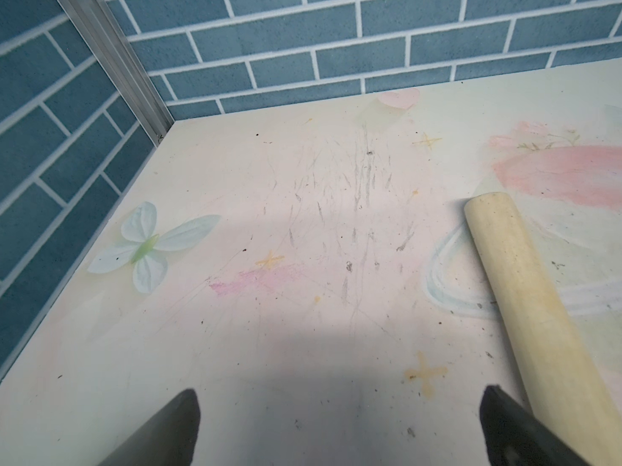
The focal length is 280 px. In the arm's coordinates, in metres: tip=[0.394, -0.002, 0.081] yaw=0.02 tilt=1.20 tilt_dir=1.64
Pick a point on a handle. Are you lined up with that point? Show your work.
Handle: pixel (570, 398)
Where the gripper would land, going straight down: (356, 432)
Gap right in the image ≈ 0.102 m
Gap up in the image ≈ 0.008 m
Image right, in the arm's axes = (cos(yaw), sin(yaw)) = (cos(0.02), sin(0.02)) = (1.000, 0.020)
Image up, in the arm's axes = (-sin(yaw), cos(yaw)) = (-0.020, 1.000)
Move = gap right · image right + gap up · image up = 0.102 · (1.000, 0.020) + 0.008 · (-0.020, 1.000) = (0.102, 0.010) m
Target = tip + move = (0.394, -0.002) + (0.102, 0.010) = (0.496, 0.008) m
Length of the move = √(0.102² + 0.010²) = 0.102 m
Lined up (within 0.02 m)? 0.102 ≥ 0.02, so no
